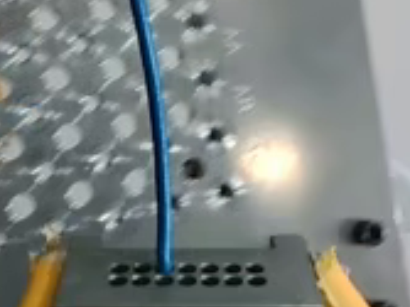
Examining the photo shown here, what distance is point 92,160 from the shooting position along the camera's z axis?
0.25 meters

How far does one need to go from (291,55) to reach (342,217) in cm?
6.1

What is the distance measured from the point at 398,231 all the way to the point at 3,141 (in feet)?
0.48

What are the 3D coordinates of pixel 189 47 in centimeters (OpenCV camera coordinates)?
(-0.5, -3.7, 25.7)

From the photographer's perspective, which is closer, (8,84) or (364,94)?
(8,84)

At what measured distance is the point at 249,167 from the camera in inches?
10.31

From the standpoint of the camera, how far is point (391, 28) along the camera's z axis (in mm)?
292

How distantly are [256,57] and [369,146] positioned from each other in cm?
5.3

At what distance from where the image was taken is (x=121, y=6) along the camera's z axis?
252 millimetres

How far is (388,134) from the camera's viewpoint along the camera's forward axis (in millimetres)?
293

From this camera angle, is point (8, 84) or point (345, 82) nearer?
point (8, 84)

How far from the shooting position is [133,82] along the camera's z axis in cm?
25.2

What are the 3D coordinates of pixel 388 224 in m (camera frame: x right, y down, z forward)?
(0.067, 0.026, 0.273)

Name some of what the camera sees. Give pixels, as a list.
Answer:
- blue cable (153,84)
- dark connector (189,298)

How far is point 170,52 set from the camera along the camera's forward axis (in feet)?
0.84

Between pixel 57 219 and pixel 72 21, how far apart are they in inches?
2.64

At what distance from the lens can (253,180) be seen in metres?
0.26
